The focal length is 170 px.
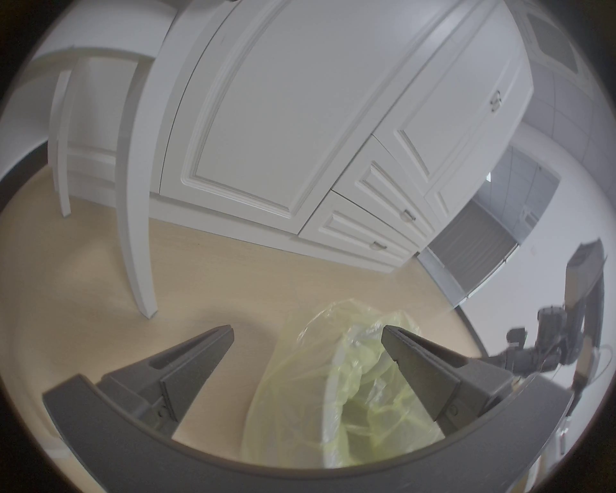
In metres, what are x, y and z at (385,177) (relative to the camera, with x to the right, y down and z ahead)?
(0.240, -0.214, 0.459)

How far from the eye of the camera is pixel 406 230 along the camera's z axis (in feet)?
2.318

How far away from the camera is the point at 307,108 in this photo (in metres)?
0.281

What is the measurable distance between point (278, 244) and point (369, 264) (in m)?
0.528

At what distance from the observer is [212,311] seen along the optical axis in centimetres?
29.4

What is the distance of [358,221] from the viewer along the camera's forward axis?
56.7 cm

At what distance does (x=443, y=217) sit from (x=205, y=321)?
109.4 centimetres

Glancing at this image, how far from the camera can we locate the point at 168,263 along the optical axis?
299 mm

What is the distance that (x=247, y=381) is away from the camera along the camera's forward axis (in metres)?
0.233

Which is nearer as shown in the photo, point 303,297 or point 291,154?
point 291,154

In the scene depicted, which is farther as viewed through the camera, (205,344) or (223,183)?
(223,183)

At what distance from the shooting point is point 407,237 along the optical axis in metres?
0.759

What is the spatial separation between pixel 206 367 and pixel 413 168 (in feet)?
2.136

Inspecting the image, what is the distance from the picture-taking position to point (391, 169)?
0.444 metres

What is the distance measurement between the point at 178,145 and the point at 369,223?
0.609 metres

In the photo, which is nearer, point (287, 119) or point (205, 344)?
point (205, 344)

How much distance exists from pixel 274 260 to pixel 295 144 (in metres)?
0.337

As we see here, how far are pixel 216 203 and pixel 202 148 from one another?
13.7 cm

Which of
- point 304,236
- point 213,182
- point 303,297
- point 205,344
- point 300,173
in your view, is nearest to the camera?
point 205,344

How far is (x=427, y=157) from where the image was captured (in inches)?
17.47

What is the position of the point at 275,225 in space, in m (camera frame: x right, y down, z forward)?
(-0.092, -0.065, 0.481)

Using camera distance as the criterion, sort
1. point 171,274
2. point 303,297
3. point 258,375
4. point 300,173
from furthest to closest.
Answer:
point 303,297 > point 300,173 > point 171,274 > point 258,375

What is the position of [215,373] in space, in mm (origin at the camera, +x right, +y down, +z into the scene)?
(-154, 212, 214)
